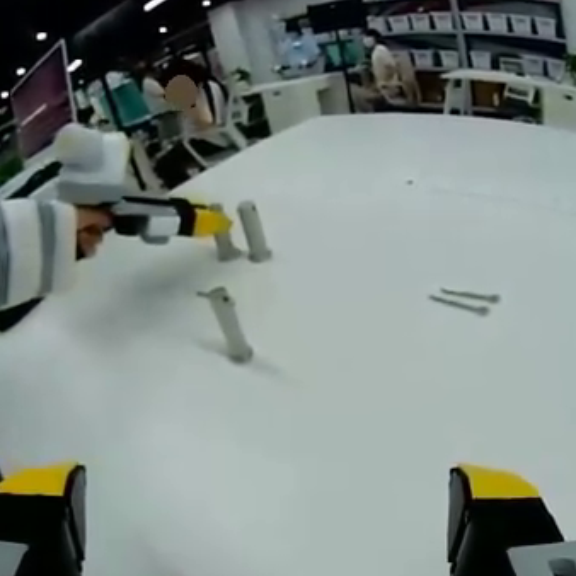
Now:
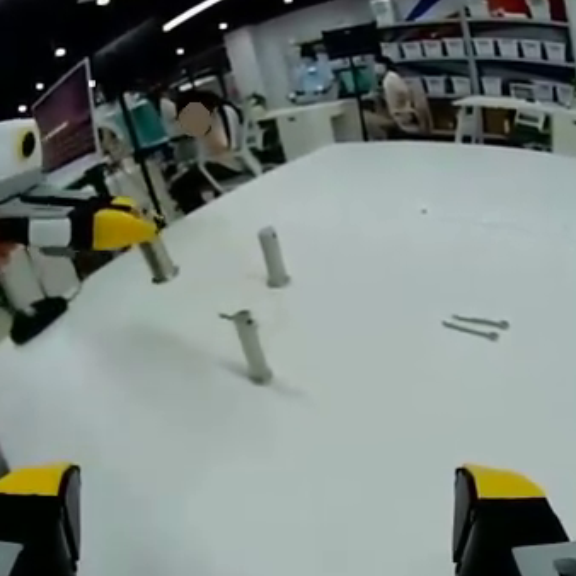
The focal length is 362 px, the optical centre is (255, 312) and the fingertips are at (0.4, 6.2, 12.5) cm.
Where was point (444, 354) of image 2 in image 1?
[431, 331]
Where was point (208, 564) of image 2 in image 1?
[198, 553]
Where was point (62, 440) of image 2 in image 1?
[51, 430]
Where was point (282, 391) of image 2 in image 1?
[264, 371]
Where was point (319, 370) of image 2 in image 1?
[301, 348]
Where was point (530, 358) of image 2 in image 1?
[520, 335]
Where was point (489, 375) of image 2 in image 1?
[479, 352]
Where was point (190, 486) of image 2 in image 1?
[174, 473]
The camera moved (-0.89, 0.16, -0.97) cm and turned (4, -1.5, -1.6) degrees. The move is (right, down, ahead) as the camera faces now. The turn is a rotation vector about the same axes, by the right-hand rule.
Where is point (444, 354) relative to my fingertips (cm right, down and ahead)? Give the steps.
Same point in image 1: (431, 331)
Lens distortion: too large to triangulate
Estimated depth ≈ 25.7 cm
Right of the camera ≈ 14.8 cm
Down from the camera ≈ 3.4 cm
From the fingertips = (right, down, depth) - fingertips = (14.8, 3.4, 25.7) - (0.4, 6.2, 12.5) = (14.4, -2.8, 13.2) cm
Would closing now pinch that exact spot? no
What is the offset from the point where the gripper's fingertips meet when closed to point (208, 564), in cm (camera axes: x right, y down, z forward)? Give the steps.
Same point in image 1: (198, 553)
Lens distortion: too large to triangulate
Estimated depth ≈ 16.9 cm
Right of the camera ≈ -2.7 cm
Down from the camera ≈ 14.4 cm
From the fingertips = (right, down, depth) - fingertips = (-2.7, 14.4, 16.9) - (0.4, 6.2, 12.5) = (-3.1, 8.2, 4.4) cm
Would closing now pinch that exact spot? no
